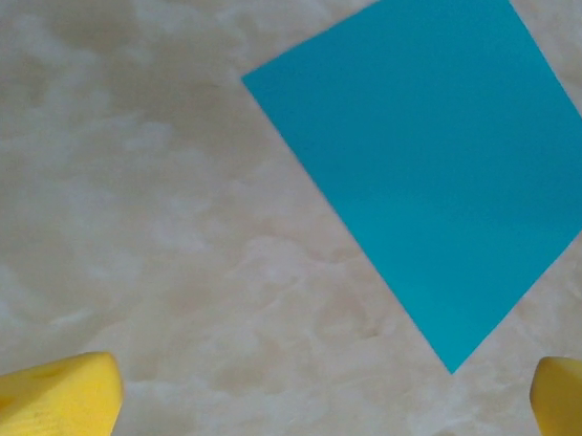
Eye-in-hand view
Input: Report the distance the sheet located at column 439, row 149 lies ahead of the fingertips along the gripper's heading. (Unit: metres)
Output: 0.171 metres.
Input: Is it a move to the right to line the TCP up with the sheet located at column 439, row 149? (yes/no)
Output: Yes
